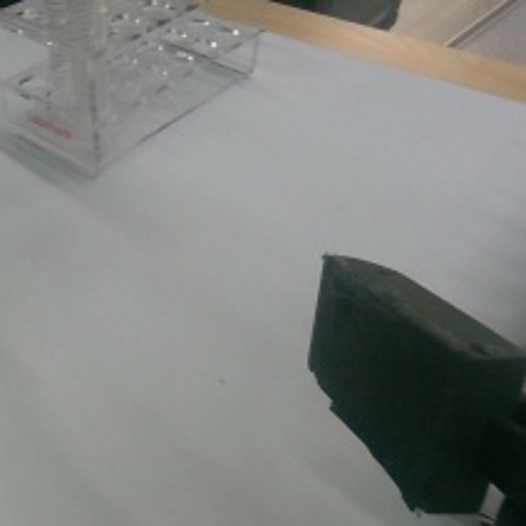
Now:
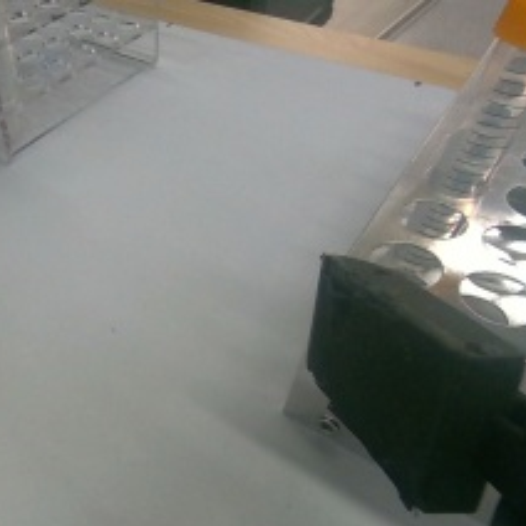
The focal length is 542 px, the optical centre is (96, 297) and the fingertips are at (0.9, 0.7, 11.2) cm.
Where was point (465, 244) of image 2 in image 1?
out of view
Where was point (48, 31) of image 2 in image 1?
[149, 36]
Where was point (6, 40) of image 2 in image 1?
[107, 45]
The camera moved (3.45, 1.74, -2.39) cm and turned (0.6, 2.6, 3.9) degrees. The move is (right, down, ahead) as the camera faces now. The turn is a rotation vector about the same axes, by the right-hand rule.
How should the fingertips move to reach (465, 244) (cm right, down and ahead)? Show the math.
Match in image 1: out of view, so can't triangulate
Estimated depth ~ 15.4 cm
Right of the camera = (x - centre x) * depth / focal length = (465 - 96) * 15.4 / 542 = 10.5 cm
Down from the camera = (y - centre y) * depth / focal length = (244 - 297) * 15.4 / 542 = -1.5 cm
Offset = (right, down, depth) - fingertips = (10.5, -1.5, 15.4) - (0.9, 0.7, 11.2) = (9.6, -2.2, 4.2) cm
If I closed now, would that point be between the fingertips? no
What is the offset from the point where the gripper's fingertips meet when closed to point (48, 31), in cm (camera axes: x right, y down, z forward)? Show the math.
Match in image 1: (149, 36)
Lens distortion: small
Without the rotation = (149, 36) rotated by (-0.6, -2.6, -3.9) degrees = (107, 41)
Disparity in x = 107 - 48 = 59 px
Pixels from centre = 107 - 96 = 11 px
Depth = (focal length * move right - pixels from centre * move ahead) / disparity = (542 * 3.45 - 11 * (-2.39)) / 59 = (1869.9 - (-26.29)) / 59 = 1896.19 / 59 = 32.1 cm
Right of the camera ~ -2.9 cm
Down from the camera ~ -16.0 cm
Offset = (right, down, depth) - fingertips = (-2.9, -16.0, 32.1) - (0.9, 0.7, 11.2) = (-3.8, -16.7, 20.9) cm
If I closed now, would that point be between the fingertips? no
